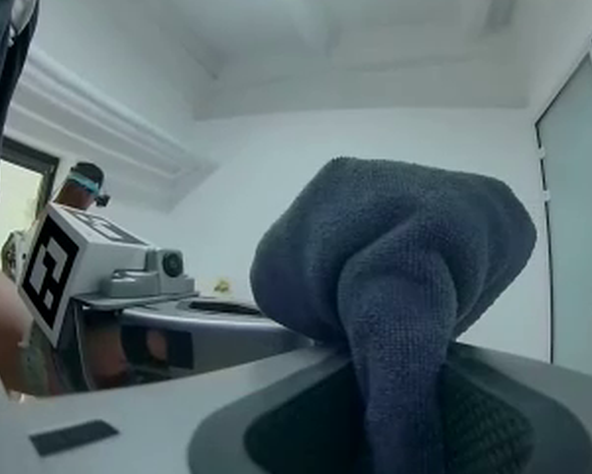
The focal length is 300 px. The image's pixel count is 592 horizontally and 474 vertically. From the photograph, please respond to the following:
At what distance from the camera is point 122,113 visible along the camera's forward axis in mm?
1704

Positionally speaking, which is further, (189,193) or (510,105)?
(189,193)

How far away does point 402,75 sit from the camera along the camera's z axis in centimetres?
209.9

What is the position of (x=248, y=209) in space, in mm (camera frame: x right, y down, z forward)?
(-388, -219, 2505)

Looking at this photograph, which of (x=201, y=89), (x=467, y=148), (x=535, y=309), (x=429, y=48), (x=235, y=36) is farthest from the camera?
(x=201, y=89)

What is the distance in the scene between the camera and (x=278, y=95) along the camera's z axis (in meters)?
2.57

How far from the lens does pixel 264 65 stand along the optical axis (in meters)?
2.70

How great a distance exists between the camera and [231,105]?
278.8 cm

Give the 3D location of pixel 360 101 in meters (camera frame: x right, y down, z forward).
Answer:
(0.486, -1.106, 2.224)

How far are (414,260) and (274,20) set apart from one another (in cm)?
297.0

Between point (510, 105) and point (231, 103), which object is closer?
point (510, 105)

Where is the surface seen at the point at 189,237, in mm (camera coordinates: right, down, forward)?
(-942, 12, 2742)

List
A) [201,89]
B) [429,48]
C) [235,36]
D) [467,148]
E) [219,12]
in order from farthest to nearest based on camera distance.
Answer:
1. [201,89]
2. [235,36]
3. [219,12]
4. [429,48]
5. [467,148]

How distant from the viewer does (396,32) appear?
7.086ft

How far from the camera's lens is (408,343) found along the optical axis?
8.0 cm

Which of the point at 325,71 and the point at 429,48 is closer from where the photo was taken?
the point at 429,48

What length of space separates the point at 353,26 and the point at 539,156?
2000 mm

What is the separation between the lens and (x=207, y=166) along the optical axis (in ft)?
8.86

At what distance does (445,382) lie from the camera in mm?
77

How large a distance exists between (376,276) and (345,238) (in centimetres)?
1.6

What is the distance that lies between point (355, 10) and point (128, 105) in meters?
2.06

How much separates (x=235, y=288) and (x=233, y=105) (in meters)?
1.67

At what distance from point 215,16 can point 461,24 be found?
2.23 metres
